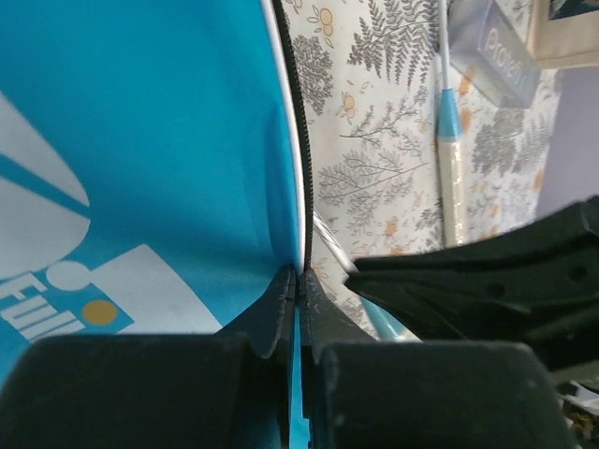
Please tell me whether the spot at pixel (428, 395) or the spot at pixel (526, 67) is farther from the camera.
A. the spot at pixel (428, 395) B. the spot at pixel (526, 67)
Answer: B
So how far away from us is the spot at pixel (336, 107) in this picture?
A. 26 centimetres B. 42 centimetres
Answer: A
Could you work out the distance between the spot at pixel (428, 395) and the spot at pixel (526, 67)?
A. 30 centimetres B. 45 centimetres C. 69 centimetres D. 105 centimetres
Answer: B
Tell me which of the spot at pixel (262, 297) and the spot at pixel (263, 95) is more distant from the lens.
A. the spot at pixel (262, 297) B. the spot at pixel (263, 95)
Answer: B
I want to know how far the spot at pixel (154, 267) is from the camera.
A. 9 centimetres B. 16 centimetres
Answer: B
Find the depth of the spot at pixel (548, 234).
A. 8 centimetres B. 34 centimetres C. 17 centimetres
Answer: C
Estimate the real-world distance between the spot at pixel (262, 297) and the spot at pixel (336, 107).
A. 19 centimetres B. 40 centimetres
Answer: A
